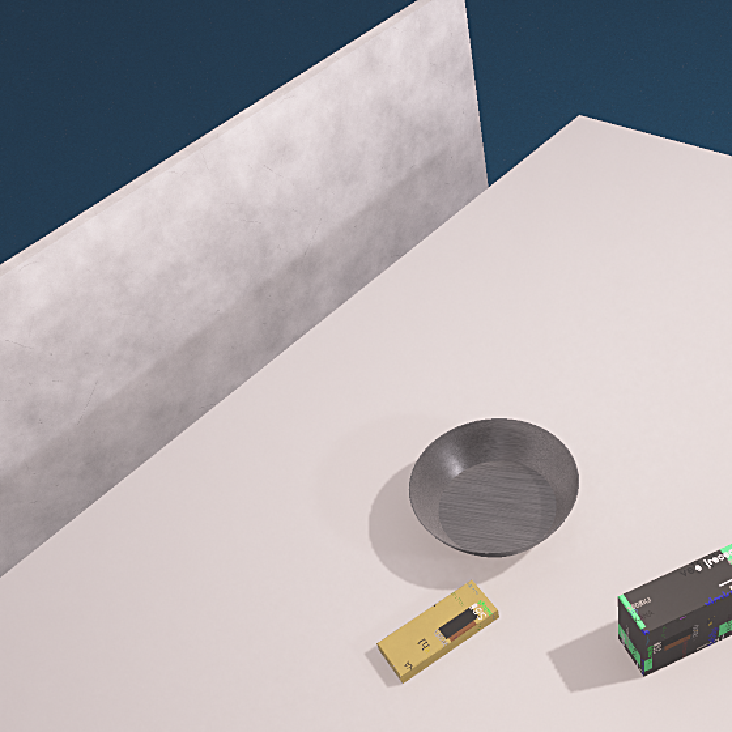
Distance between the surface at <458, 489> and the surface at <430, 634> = 14 cm
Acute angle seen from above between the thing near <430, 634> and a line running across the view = 31 deg
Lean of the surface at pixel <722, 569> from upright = 90 deg
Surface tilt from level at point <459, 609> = 0 deg
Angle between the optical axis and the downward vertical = 47 deg
